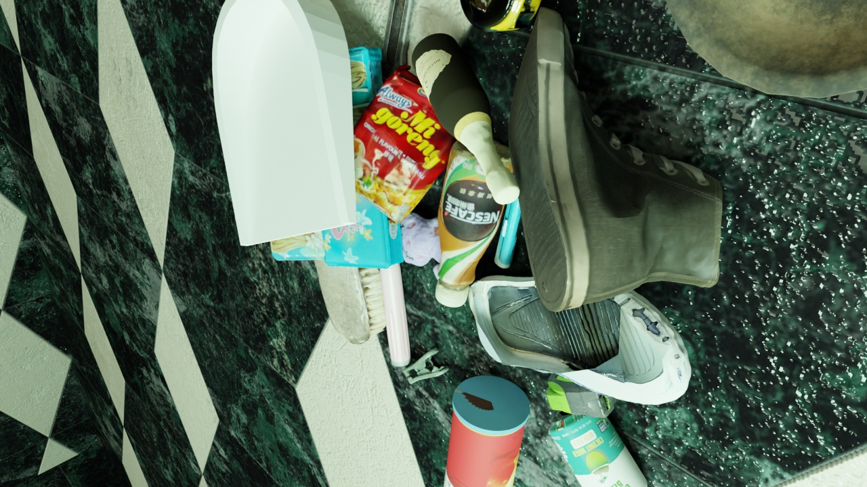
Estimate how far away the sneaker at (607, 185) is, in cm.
45.6
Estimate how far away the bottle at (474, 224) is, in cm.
59.0
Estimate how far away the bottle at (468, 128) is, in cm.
51.4
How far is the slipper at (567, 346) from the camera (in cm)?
54.8
